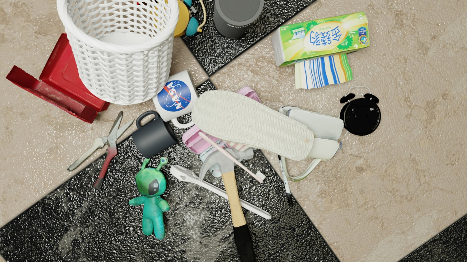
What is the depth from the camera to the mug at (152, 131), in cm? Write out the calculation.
Edge pixels: (141, 114), (162, 151)
Physical span parallel to the image plane ≈ 9.9 cm
Span in pixels = √((162 − 141)² + (151 − 114)²) = 43 px
Focal length ≈ 330 px
Distance = focal length × physical span ÷ span in pixels = 330 × 9.9 ÷ 43 = 76.0 cm
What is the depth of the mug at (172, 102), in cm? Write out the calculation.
Edge pixels: (184, 70), (184, 128)
Physical span parallel to the image plane ≈ 13.2 cm
Span in pixels = 128 − 70 = 58 px
Distance = focal length × physical span ÷ span in pixels = 330 × 13.2 ÷ 58 = 75.1 cm
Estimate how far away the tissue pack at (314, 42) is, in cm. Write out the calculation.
Edge pixels: (273, 47), (368, 30)
Physical span parallel to the image plane ≈ 21.8 cm
Span in pixels = √((368 − 273)² + (47 − 30)²) = 97 px
Distance = focal length × physical span ÷ span in pixels = 330 × 21.8 ÷ 97 = 74.2 cm
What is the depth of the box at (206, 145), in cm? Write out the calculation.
Edge pixels: (256, 93), (256, 179)
Physical span parallel to the image plane ≈ 20.5 cm
Span in pixels = 179 − 93 = 86 px
Distance = focal length × physical span ÷ span in pixels = 330 × 20.5 ÷ 86 = 78.7 cm
